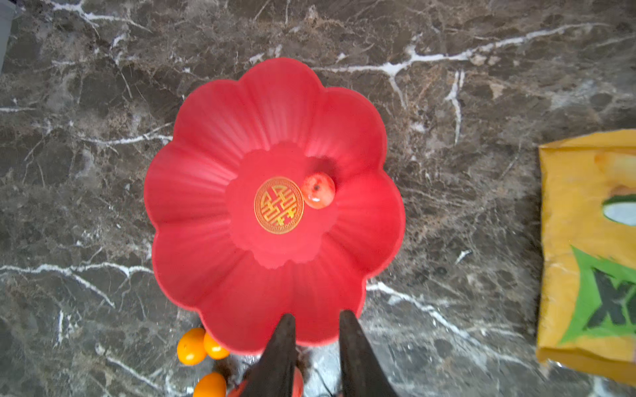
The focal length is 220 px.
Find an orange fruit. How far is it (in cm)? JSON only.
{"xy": [190, 350], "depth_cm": 23.5}
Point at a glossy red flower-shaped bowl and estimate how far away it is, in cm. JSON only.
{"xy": [255, 257], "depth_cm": 25.6}
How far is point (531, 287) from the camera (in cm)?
20.6
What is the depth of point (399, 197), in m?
0.18
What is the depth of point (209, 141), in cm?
24.9
